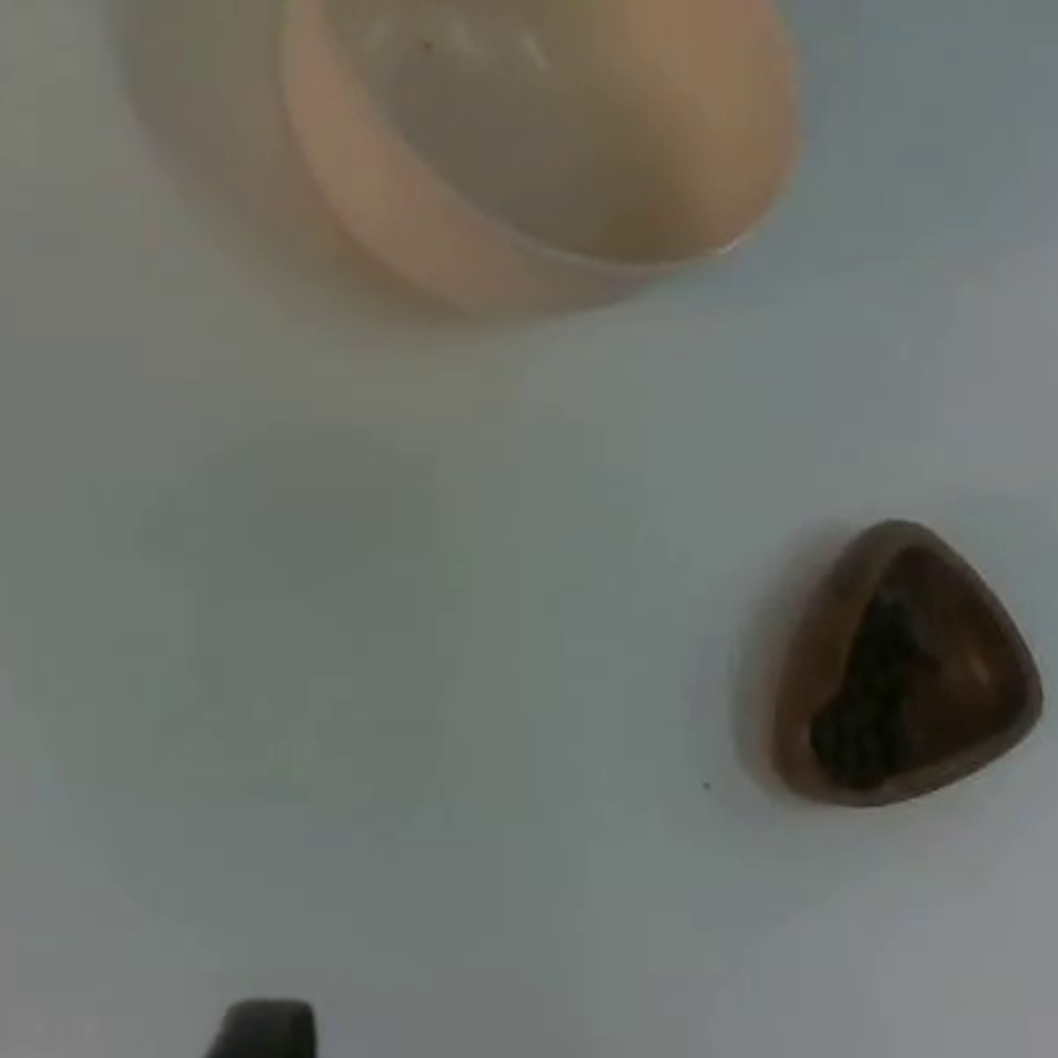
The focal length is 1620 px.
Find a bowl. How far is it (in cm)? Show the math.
Pixel: (538, 157)
Edges: (305, 157), (794, 157)
Apparent size = 794 − 305 = 489 px
True size ≈ 13.4 cm
Distance from the camera = focal length × true size ÷ apparent size = 1620 × 13.4 ÷ 489 = 44.4 cm
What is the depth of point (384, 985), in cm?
38.6
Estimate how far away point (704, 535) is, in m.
0.476
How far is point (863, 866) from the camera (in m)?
0.460
